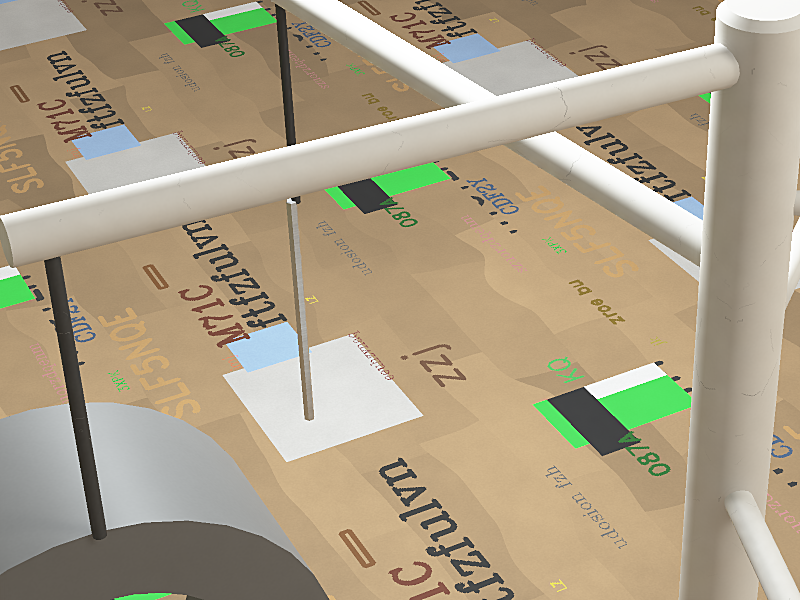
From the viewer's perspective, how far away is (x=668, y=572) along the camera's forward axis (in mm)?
622

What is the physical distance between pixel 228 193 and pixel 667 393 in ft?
1.300

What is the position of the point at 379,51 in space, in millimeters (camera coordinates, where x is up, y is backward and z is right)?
(66, -479, -5)

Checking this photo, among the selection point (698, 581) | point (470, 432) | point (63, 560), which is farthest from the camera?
point (470, 432)

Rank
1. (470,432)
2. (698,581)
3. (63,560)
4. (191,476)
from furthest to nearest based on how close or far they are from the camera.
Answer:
(470,432), (698,581), (191,476), (63,560)

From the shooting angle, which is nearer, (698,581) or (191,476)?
(191,476)

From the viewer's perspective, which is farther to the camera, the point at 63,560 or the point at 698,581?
the point at 698,581

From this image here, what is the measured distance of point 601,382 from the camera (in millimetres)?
715

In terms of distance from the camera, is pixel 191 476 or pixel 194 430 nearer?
pixel 191 476

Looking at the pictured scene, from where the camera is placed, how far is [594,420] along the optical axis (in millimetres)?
695

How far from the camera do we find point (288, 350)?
29.21 inches

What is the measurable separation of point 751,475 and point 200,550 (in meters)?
0.140

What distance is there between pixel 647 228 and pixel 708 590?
3.90 inches

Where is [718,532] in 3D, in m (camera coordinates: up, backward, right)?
(-0.058, -0.450, 0.080)

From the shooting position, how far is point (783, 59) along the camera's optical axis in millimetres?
378

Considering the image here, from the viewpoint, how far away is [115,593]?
38.3 cm

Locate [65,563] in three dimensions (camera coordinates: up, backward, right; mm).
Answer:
(-55, -373, -69)

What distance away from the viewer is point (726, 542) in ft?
1.481

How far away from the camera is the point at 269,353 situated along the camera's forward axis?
2.430ft

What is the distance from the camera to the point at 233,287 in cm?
78.3

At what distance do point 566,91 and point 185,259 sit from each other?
1.498 ft

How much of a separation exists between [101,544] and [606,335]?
39.7 centimetres

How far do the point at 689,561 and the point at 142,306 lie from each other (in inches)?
14.48
